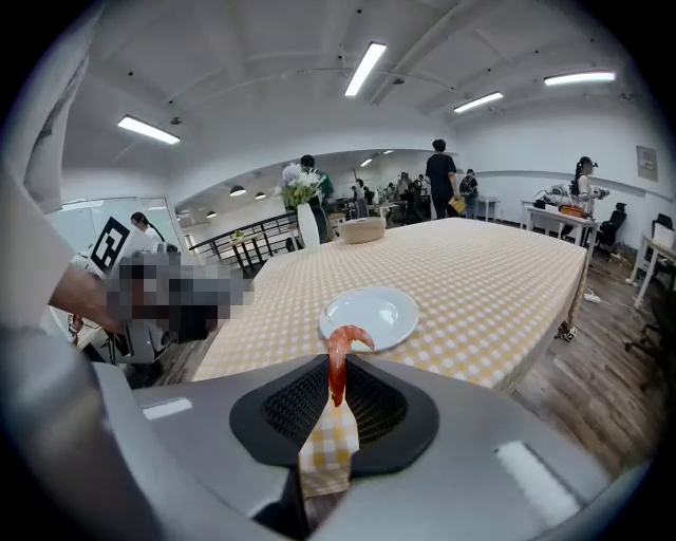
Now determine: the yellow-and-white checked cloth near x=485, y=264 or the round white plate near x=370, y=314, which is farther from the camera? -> yellow-and-white checked cloth
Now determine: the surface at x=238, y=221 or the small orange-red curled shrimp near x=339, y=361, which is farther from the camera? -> surface at x=238, y=221
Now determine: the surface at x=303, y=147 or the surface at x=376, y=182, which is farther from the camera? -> surface at x=376, y=182
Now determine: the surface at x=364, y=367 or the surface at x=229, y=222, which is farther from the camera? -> surface at x=229, y=222
